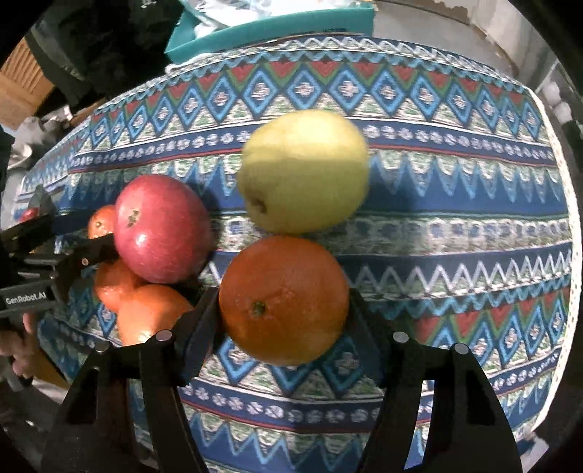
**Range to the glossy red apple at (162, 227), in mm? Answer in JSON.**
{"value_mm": 112}

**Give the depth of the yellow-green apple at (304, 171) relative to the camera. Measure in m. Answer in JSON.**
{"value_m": 0.096}

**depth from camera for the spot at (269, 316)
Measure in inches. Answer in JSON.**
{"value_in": 3.4}

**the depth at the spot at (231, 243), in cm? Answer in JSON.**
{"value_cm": 15.8}

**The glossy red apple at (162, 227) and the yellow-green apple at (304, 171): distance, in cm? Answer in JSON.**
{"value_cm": 8.1}

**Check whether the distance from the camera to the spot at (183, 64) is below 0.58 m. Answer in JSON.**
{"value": true}

